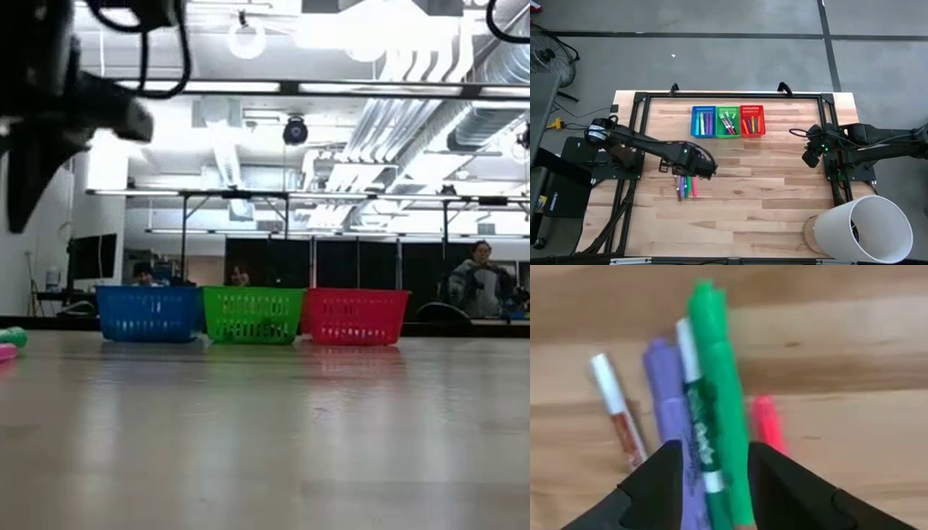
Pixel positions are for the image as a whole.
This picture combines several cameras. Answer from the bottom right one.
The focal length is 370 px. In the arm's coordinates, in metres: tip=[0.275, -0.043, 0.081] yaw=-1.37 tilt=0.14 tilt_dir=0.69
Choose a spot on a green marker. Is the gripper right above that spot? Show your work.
Green marker: pixel (713, 382)
Spot straight below the gripper: (718, 404)
Gap right in the image ≈ -0.003 m
Gap up in the image ≈ 0.011 m
Image right, in the arm's axes = (cos(yaw), sin(yaw)) = (cos(-1.37), sin(-1.37)) = (0.199, -0.980)
Image up, in the arm's axes = (-sin(yaw), cos(yaw)) = (0.980, 0.199)
Move = gap right * image right + gap up * image up = -0.003 * (0.199, -0.980) + 0.011 * (0.980, 0.199) = (0.010, 0.005) m
Target = tip + move = (0.275, -0.043) + (0.010, 0.005) = (0.285, -0.038) m
Length of the move = sqrt(0.010^2 + 0.005^2) = 0.011 m
Lined up (within 0.02 m)? 0.011 < 0.02, so yes
